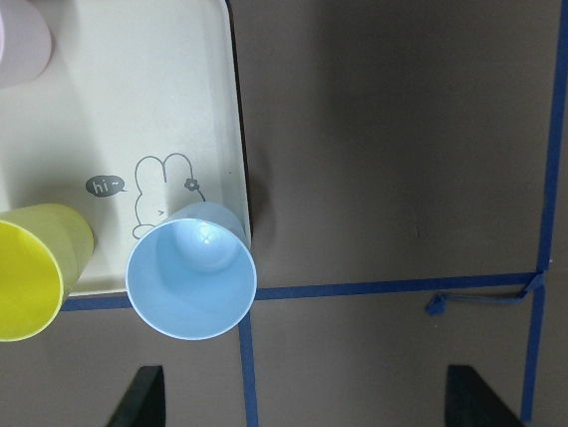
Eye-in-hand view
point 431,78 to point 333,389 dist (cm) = 26.1
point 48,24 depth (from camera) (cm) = 30.6
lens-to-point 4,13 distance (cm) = 23.5
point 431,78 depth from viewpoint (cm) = 33.0
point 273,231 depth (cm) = 35.6
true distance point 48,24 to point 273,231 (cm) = 21.3
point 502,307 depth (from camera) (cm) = 38.1
